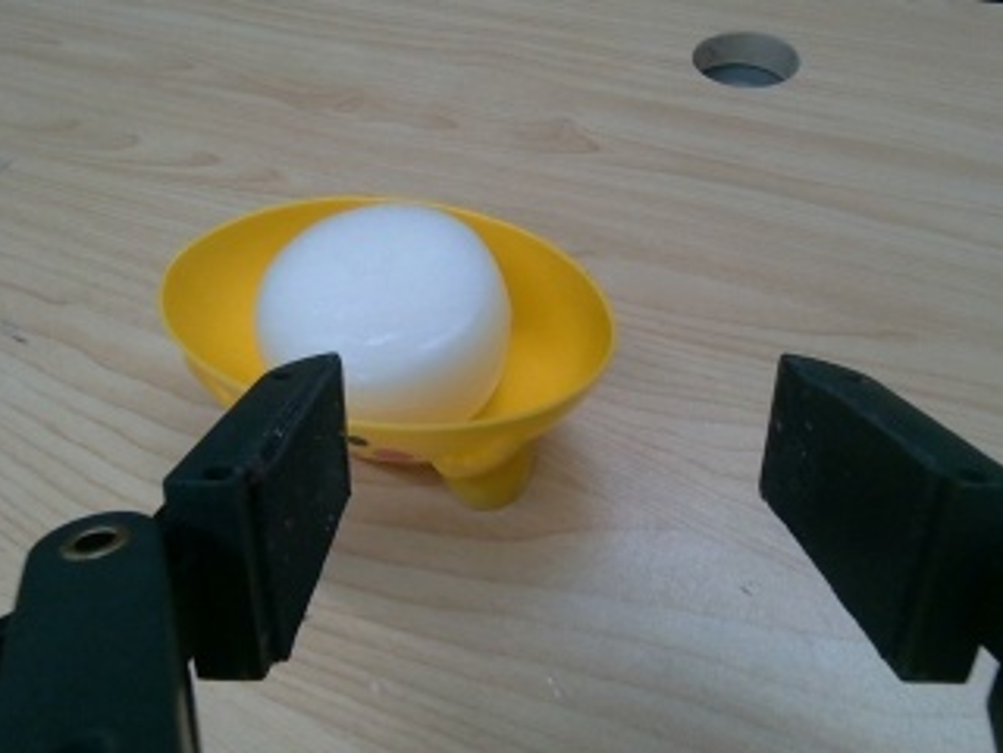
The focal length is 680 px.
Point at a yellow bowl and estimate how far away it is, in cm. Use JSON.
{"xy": [474, 450], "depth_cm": 16.4}
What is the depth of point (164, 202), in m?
0.30
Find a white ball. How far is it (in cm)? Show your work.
Pixel: (383, 290)
Edge pixels: (258, 313), (509, 313)
Size in the image = 509 - 258 = 251 px
Physical size: about 6.3 cm
Distance from the camera = focal length * physical size / size in the image = 680 * 6.3 / 251 = 17.1 cm
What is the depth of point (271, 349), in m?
0.17
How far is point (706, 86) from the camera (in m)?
0.32
